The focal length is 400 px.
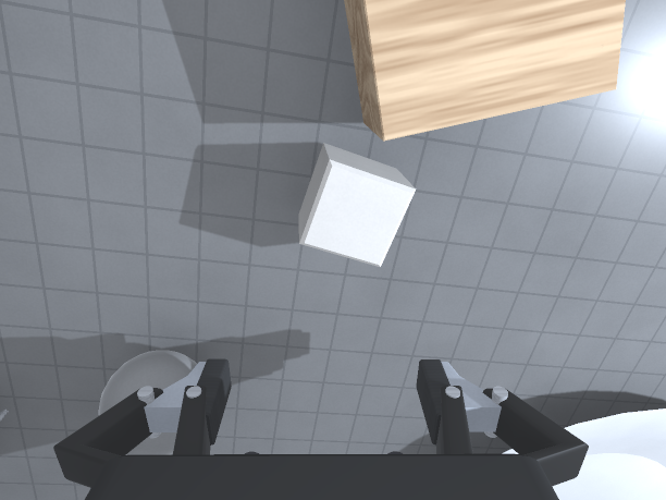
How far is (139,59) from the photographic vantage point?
0.403 feet

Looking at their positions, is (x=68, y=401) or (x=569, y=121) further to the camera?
(x=68, y=401)

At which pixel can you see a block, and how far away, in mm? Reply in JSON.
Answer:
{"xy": [478, 50], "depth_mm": 99}

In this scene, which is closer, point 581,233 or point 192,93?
point 192,93

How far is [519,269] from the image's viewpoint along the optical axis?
16.9 cm

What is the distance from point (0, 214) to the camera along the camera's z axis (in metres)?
0.140

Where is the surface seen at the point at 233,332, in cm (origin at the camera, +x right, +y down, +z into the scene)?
(-4.2, 3.5, 17.0)

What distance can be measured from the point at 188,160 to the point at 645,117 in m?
0.164

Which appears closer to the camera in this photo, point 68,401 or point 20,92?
point 20,92

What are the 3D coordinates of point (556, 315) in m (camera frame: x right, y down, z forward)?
(0.101, 0.029, 0.181)

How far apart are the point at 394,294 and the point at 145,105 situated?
0.380ft

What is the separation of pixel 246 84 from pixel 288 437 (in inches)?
6.42

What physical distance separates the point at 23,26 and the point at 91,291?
0.091 metres

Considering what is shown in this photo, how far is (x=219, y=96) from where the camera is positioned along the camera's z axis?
130 mm

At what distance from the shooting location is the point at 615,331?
0.188 m

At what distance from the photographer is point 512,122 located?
0.465 ft

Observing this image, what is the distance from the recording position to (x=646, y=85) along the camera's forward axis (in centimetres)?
14.0

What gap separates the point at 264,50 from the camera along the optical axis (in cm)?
12.5
